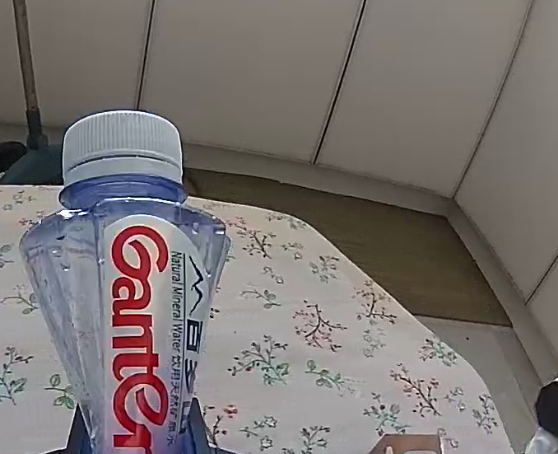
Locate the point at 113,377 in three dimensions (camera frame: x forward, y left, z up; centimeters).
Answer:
(8.6, 3.0, -2.7)

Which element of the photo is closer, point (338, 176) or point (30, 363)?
point (30, 363)

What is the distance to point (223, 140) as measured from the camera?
108.1 centimetres

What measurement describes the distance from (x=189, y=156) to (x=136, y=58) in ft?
0.856

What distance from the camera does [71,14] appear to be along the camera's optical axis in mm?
843

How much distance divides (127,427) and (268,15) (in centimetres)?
96.1

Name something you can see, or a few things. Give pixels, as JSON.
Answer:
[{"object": "crushed clear Ganten water bottle", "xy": [133, 331]}]

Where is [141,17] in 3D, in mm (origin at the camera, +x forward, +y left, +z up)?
(882, 237, 402)

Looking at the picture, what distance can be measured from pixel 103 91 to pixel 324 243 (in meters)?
0.626

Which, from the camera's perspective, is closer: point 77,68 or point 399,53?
point 77,68

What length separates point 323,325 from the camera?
1.476 feet

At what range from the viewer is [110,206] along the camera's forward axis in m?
0.101

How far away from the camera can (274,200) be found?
1.125 metres

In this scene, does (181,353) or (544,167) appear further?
(544,167)

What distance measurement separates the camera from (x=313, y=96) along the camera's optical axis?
1.056 metres

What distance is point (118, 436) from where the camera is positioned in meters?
0.084

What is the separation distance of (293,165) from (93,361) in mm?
1096

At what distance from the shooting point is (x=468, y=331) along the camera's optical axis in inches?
38.66
